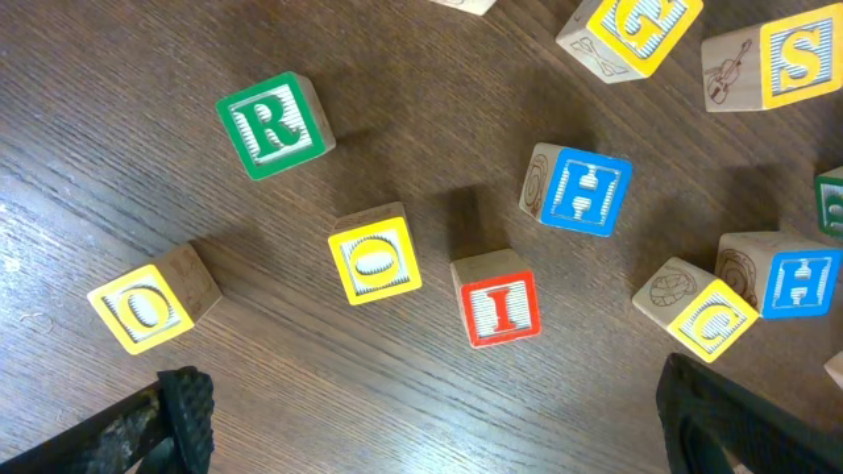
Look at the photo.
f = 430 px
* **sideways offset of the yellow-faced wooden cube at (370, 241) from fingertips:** left by 0.019 meters
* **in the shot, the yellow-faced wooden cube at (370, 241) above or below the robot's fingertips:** above
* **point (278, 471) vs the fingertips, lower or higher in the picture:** lower
